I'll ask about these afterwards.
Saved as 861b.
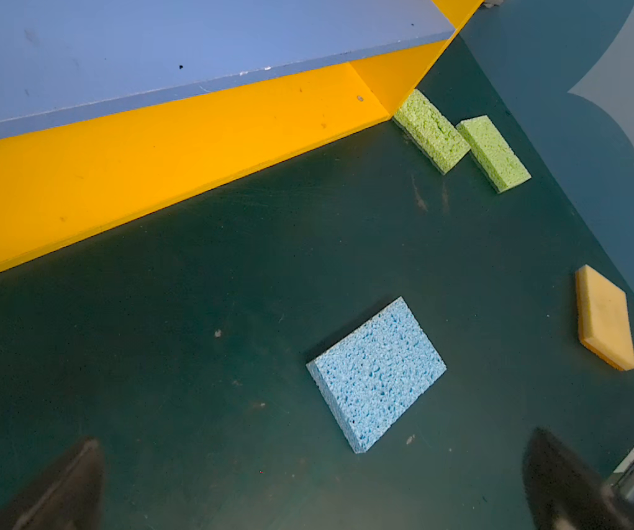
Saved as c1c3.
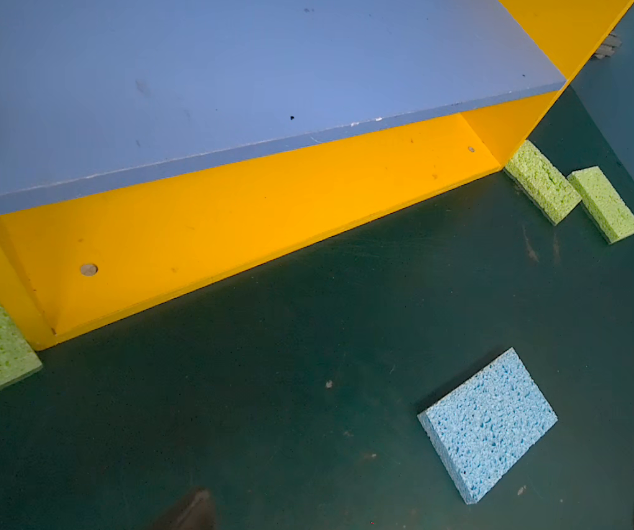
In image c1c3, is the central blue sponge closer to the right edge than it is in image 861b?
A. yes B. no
A
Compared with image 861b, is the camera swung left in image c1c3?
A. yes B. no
A
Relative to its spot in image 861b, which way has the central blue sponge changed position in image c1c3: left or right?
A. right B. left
A
